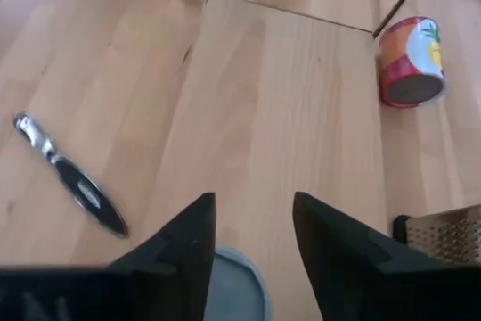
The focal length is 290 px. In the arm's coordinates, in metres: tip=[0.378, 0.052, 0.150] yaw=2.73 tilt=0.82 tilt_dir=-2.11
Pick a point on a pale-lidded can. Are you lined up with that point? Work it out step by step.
Pale-lidded can: at (411, 64)
Spot straight below the gripper: (217, 262)
Gap right in the picture ≈ 0.203 m
Gap up in the picture ≈ 0.198 m
Picture right, in the arm's axes = (cos(yaw), sin(yaw)) = (cos(2.73), sin(2.73)) = (-0.916, 0.400)
Picture up, in the arm's axes = (-sin(yaw), cos(yaw)) = (-0.400, -0.916)
Move = gap right × picture right + gap up × picture up = 0.203 × (-0.916, 0.400) + 0.198 × (-0.400, -0.916) = (-0.265, -0.100) m
Goal = tip + move = (0.378, 0.052) + (-0.265, -0.100) = (0.113, -0.048) m
Distance to move = √((-0.265)² + (-0.100)²) = 0.283 m
Lined up (within 0.02 m)? 0.283 ≥ 0.02, so no
